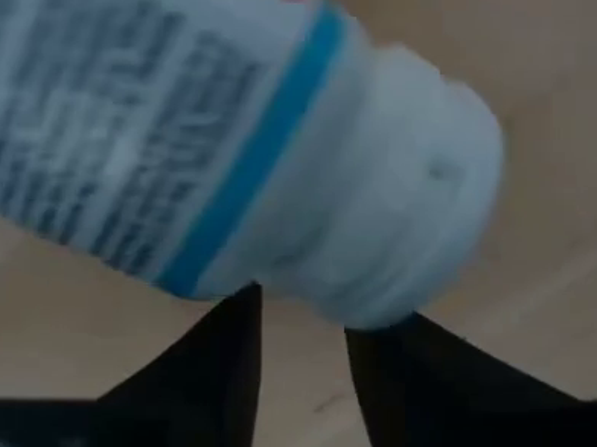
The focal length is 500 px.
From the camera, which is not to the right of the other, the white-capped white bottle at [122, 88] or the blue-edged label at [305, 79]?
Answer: The white-capped white bottle.
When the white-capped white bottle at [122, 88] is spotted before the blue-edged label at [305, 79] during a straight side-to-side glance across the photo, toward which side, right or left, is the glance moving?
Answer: Right.
